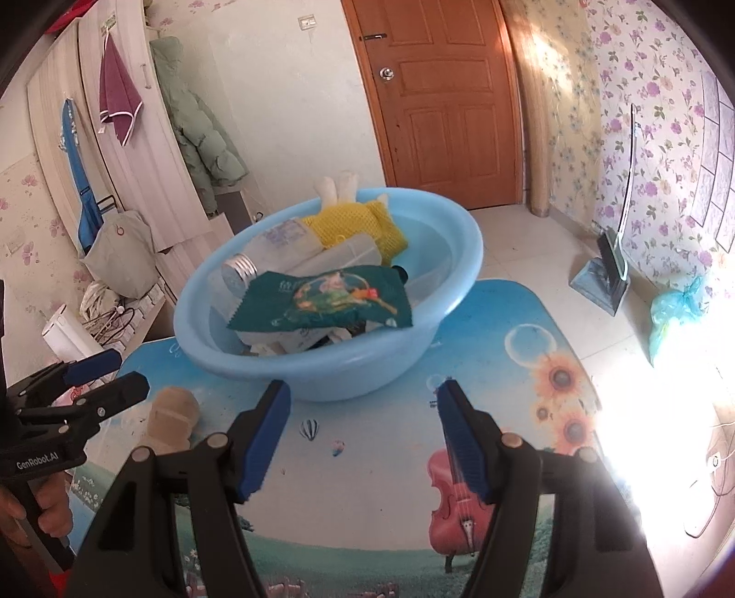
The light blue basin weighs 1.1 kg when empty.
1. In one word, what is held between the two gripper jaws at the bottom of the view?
Nothing
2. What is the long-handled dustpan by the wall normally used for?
It is used for collecting dirt and debris swept up from the floor.
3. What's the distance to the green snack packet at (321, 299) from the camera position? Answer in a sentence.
It's about 5.1 inches away.
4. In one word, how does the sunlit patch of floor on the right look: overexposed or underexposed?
Overexposed
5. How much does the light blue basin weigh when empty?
The light blue basin weighs 1.1 kg when empty.
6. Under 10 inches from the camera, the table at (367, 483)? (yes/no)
Yes.
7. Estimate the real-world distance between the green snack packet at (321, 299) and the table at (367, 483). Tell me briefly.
Best guess: 4.8 inches.
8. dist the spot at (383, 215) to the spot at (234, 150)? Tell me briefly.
Estimated: 50.0 inches.
